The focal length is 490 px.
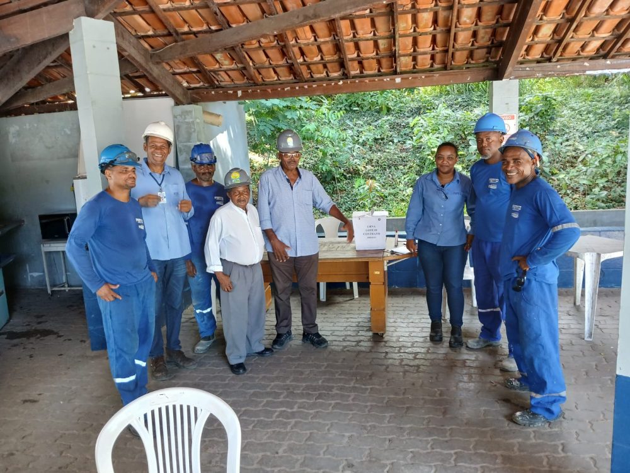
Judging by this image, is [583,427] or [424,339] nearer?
[583,427]

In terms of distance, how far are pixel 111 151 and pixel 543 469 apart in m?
3.30

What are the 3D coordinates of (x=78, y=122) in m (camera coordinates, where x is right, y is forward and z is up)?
(-3.59, 7.39, 1.72)

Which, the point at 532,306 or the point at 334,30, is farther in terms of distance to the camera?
the point at 334,30

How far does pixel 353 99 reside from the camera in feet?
43.7

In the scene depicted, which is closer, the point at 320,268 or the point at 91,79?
the point at 91,79

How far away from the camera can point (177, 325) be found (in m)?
4.57

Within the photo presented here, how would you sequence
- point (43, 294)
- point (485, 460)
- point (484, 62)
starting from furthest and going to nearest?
point (43, 294), point (484, 62), point (485, 460)

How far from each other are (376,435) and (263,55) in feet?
14.6

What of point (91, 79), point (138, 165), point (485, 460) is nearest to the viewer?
point (485, 460)

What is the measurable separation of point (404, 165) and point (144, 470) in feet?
34.0

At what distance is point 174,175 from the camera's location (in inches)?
166

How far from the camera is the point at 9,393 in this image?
4242mm

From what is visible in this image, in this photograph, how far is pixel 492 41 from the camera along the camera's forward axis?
551 cm

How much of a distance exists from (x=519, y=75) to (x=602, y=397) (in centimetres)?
377

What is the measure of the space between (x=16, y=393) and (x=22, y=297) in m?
3.67

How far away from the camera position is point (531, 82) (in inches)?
480

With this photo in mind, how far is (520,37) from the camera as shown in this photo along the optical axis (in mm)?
5008

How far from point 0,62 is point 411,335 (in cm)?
533

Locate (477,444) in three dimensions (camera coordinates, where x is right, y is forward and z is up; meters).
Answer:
(1.04, 3.13, -1.33)

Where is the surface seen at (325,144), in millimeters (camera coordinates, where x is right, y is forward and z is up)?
(262, 12312, 2315)

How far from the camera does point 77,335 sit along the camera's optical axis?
565 centimetres

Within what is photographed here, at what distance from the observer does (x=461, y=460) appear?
298cm
